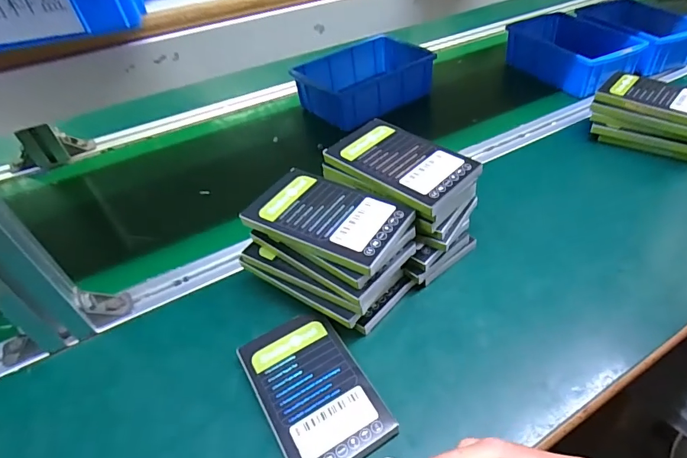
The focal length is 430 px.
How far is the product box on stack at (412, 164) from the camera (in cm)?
40.6
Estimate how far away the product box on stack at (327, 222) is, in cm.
37.5
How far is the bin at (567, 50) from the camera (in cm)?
72.8
